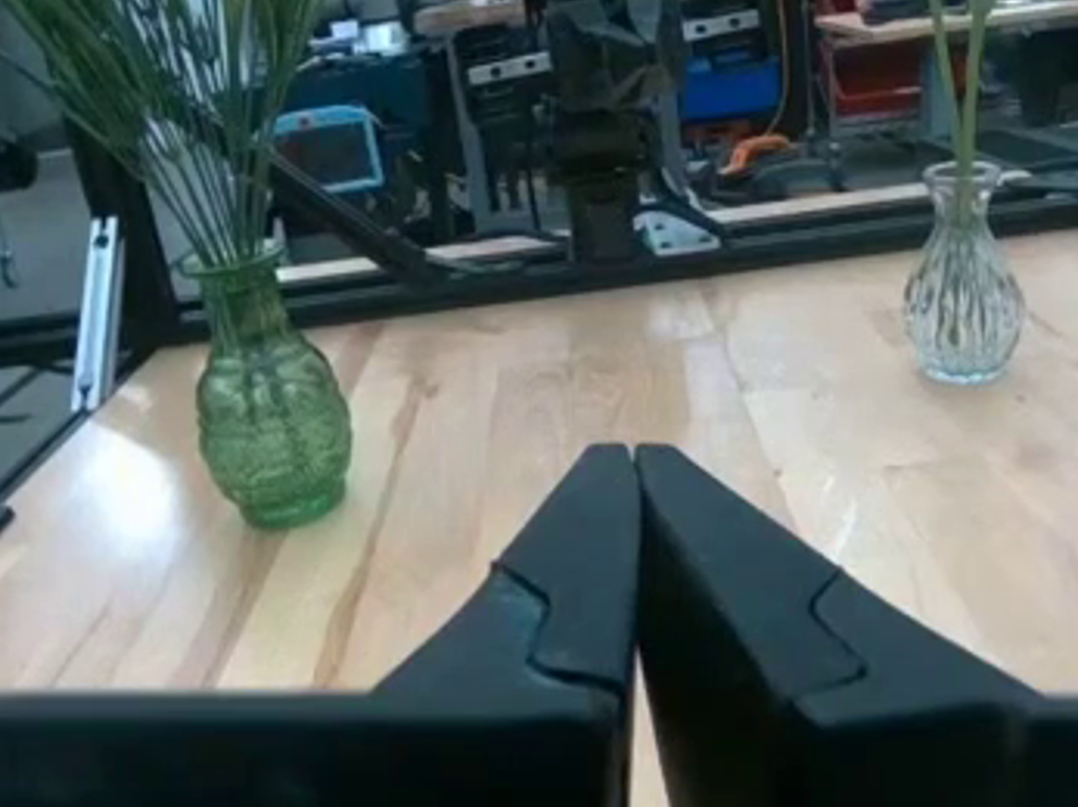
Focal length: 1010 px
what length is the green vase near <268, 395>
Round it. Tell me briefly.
Measured end to end, the green vase near <268, 395> is approximately 13 cm.
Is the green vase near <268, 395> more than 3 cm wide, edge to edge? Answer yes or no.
Yes.
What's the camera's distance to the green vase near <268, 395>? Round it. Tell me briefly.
The green vase near <268, 395> has a depth from the camera of 47 cm.
